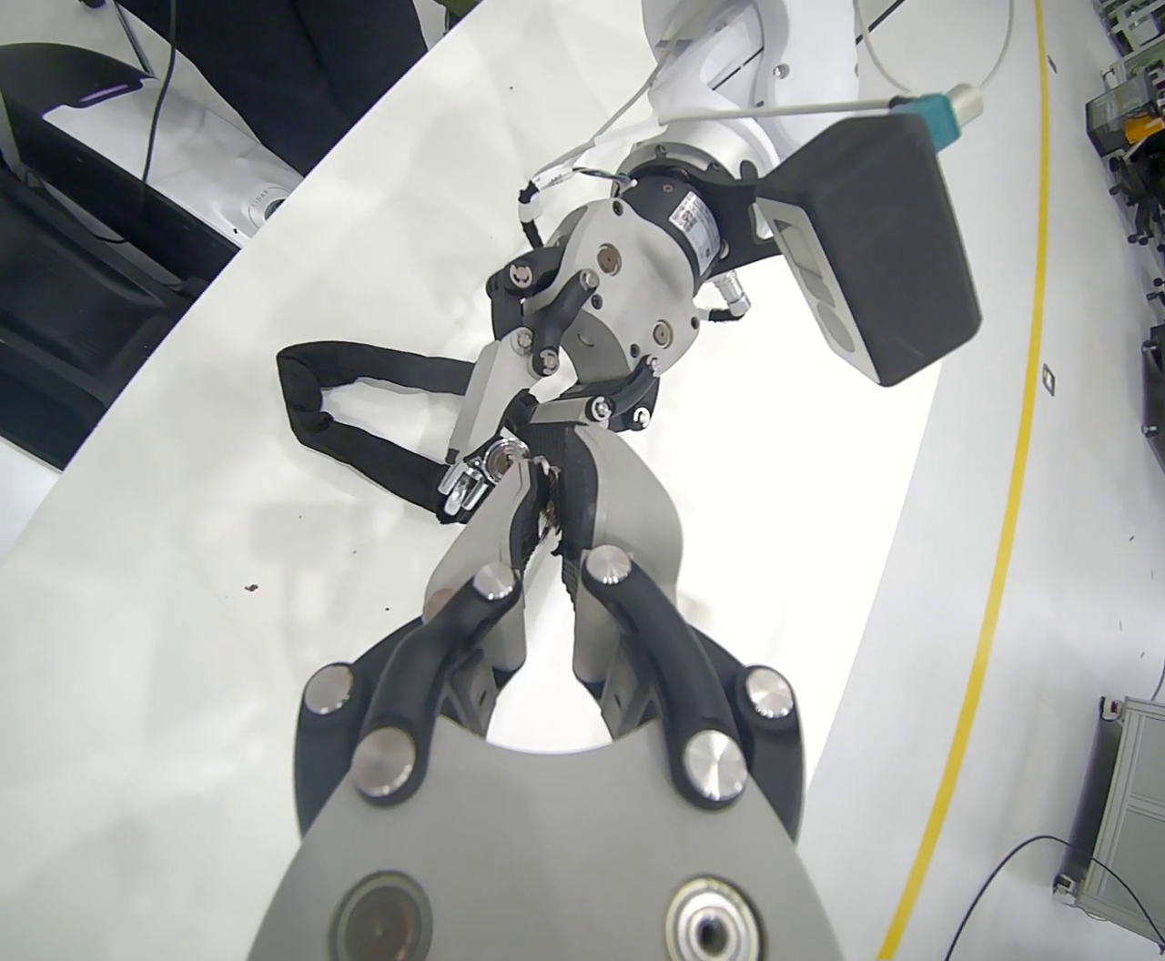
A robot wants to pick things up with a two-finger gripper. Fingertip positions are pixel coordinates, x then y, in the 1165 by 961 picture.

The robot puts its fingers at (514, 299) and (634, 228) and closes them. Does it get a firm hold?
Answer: No

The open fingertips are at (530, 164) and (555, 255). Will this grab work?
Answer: Yes

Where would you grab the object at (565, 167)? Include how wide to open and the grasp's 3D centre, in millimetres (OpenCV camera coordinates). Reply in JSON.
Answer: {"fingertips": [[521, 180], [558, 234]], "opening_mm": 33, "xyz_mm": [-14, -131, 221]}

